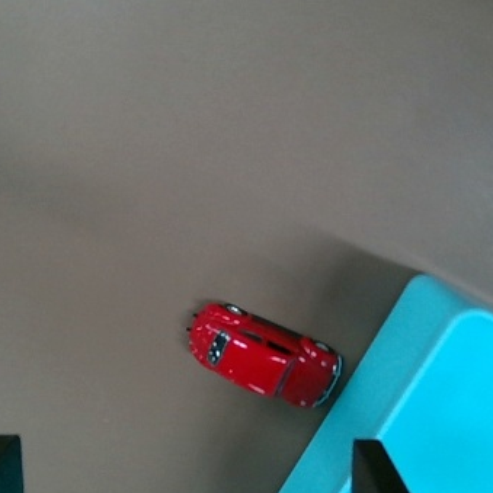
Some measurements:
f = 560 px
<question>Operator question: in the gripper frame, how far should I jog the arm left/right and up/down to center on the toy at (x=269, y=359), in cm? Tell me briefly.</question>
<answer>It's 3.9 centimetres right and 3.5 centimetres down.</answer>
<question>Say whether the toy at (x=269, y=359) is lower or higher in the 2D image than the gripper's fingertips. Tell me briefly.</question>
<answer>The toy at (x=269, y=359) is higher in the 2D image.</answer>
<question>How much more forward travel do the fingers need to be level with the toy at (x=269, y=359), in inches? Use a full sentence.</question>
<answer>The forward distance from the fingertips along the tool axis to the toy at (x=269, y=359) is 7.6 inches.</answer>
